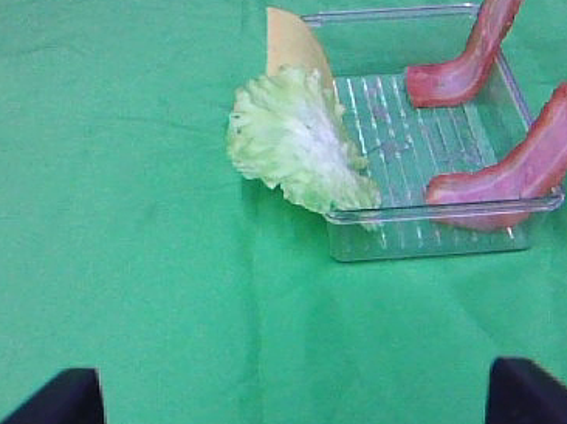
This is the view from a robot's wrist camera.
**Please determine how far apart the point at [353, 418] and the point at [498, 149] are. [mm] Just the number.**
222

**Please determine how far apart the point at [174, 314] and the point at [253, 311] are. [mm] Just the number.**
44

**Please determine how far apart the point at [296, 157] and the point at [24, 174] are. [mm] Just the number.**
191

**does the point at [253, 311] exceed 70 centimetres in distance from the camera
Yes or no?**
no

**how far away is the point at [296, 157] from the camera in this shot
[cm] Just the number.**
43.0

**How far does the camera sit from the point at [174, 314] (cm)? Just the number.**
42.7

